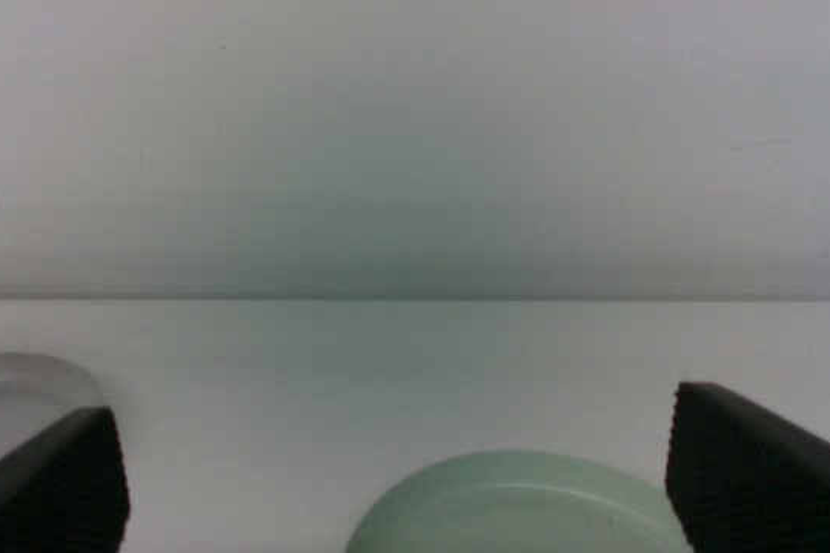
The distance from the fingertips to the mint green bowl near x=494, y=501 is 12 inches.
